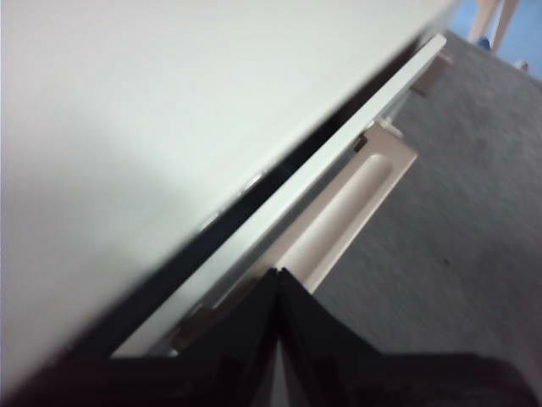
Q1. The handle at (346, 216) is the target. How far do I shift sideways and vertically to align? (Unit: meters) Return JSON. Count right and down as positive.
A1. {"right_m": 0.026, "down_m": -0.014}

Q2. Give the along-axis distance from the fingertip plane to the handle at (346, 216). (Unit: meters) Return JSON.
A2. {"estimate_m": 0.035}

